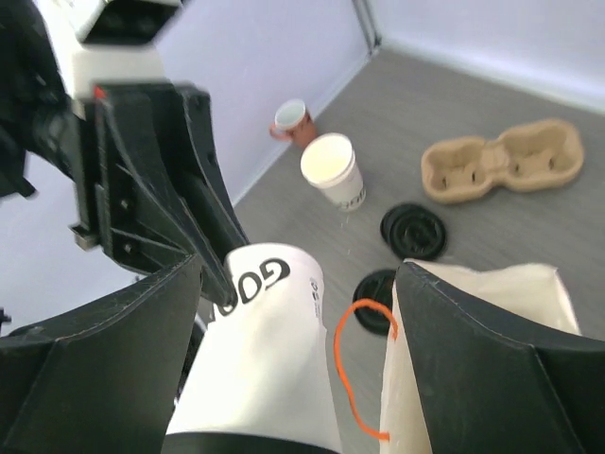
Does the camera see the small pinkish mug at (x=293, y=121) from a shorter distance than pixel (x=335, y=430)? Reply YES or NO.
Answer: NO.
Does the camera see pixel (x=500, y=410) from a shorter distance than pixel (x=486, y=144)? Reply YES or NO.
Answer: YES.
Does the camera see pixel (x=252, y=369) from a shorter distance than pixel (x=8, y=113)? Reply YES or NO.
Answer: YES.
Does the camera see pixel (x=22, y=166) from a shorter distance than pixel (x=153, y=119)? Reply YES or NO.
Answer: NO.
Find the distance between the small pinkish mug at (x=293, y=121) and pixel (x=153, y=119). Reply in plain English.
Answer: The real-world distance between the small pinkish mug at (x=293, y=121) and pixel (x=153, y=119) is approximately 577 mm.
Taking depth into account, what's the distance between pixel (x=252, y=369) and pixel (x=486, y=144)? Reply in plain English.
Answer: Between pixel (x=252, y=369) and pixel (x=486, y=144), the distance is 540 mm.
